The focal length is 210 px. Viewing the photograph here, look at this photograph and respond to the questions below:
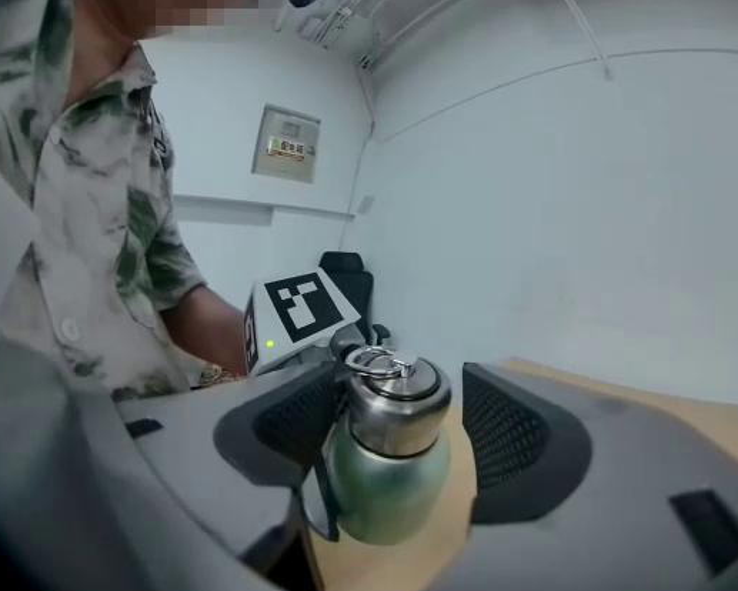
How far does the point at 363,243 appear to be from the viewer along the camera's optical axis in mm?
2087

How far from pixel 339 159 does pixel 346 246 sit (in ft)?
2.82

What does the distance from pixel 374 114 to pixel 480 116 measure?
1322mm

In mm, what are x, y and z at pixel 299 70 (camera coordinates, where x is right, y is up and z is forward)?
(-745, 2051, 1354)

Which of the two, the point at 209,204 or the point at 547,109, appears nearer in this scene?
the point at 547,109

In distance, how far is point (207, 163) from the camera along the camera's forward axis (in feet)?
4.22

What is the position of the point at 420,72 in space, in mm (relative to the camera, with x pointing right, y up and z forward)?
(398, 1959, 1265)

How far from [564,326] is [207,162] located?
2489 mm

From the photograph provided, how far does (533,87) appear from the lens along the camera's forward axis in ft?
2.16

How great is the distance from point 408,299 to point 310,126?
5.901ft

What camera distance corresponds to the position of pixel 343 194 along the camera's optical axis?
193.7 centimetres

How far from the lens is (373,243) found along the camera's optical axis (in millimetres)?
1967

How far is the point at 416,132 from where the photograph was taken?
1422 mm

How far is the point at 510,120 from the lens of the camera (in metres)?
0.83

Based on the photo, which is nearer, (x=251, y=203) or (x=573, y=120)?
(x=573, y=120)

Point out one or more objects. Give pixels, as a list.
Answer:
- lid (397, 404)

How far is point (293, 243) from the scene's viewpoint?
6.070 feet
